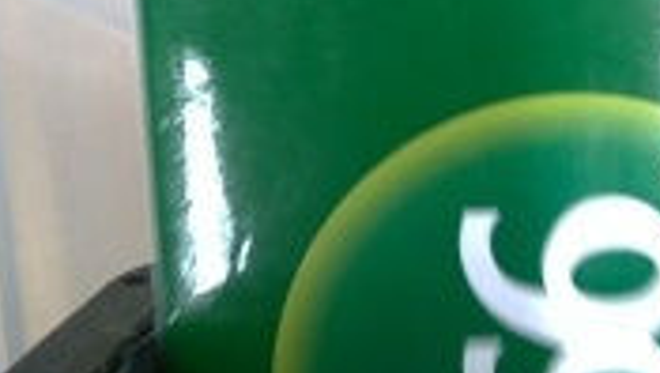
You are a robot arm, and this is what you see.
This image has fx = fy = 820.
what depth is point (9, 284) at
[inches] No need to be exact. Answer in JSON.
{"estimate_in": 8}
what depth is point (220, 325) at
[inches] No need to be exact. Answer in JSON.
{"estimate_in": 3}
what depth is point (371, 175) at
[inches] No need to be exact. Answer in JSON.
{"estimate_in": 3}
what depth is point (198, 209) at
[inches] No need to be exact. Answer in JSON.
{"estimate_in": 3}
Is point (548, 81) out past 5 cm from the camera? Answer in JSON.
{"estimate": true}
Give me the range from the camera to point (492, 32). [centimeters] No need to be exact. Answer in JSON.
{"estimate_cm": 7}
